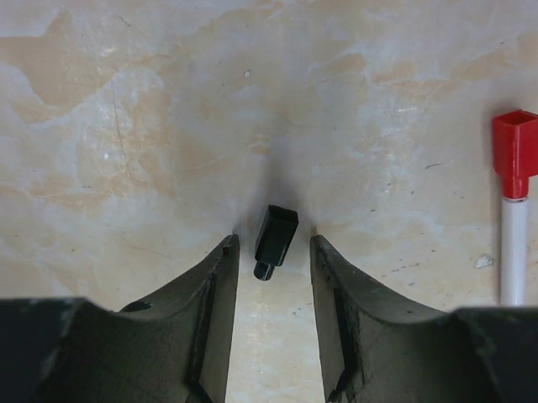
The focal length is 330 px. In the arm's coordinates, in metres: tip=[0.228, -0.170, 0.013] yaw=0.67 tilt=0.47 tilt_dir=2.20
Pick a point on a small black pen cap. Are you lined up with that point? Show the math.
Small black pen cap: at (276, 234)
Spot straight below the gripper: (275, 244)
Error right in the picture ≈ 0.001 m
Error up in the picture ≈ 0.008 m
Picture right, in the arm's axes = (cos(yaw), sin(yaw)) = (cos(0.67), sin(0.67)) = (0.784, 0.621)
Picture up, in the arm's axes = (-sin(yaw), cos(yaw)) = (-0.621, 0.784)
Move = error right × picture right + error up × picture up = 0.001 × (0.784, 0.621) + 0.008 × (-0.621, 0.784) = (-0.004, 0.007) m
Target = tip + move = (0.228, -0.170) + (-0.004, 0.007) = (0.224, -0.163) m
Distance to move = √((-0.004)² + 0.007²) = 0.008 m
Lined up (within 0.02 m)? 0.008 < 0.02, so yes
